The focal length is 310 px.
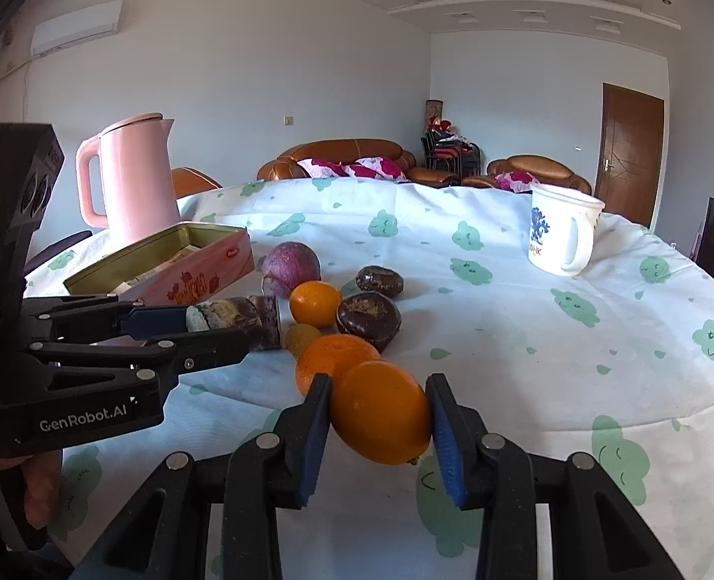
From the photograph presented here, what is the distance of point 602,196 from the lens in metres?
2.923

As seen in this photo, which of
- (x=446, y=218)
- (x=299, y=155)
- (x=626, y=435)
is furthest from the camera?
(x=299, y=155)

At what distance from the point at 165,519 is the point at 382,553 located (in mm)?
89

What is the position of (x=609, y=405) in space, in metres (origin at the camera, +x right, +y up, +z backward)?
(0.162, -0.074, -0.140)

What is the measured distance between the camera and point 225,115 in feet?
7.378

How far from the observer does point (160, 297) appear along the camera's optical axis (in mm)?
232

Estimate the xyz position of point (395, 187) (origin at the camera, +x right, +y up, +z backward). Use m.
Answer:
(0.059, 0.161, -0.466)

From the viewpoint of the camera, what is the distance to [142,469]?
0.116m

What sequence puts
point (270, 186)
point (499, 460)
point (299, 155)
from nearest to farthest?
point (499, 460) → point (270, 186) → point (299, 155)

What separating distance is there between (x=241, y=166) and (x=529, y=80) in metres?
3.755

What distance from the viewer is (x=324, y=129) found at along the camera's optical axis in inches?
120.24

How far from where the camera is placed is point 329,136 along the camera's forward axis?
10.245ft

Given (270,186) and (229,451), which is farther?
(270,186)

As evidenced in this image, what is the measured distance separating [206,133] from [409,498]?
2.862 metres

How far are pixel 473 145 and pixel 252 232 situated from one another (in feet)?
14.166

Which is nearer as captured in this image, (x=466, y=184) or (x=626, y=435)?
(x=626, y=435)

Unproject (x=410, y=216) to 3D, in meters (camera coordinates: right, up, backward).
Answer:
(0.078, 0.109, -0.444)

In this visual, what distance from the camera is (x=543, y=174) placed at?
3.009 m

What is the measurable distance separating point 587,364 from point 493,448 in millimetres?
170

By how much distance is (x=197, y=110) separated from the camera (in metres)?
2.052

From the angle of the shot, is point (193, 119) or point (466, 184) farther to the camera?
point (466, 184)

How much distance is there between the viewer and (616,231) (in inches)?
13.49

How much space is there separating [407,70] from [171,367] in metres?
4.746
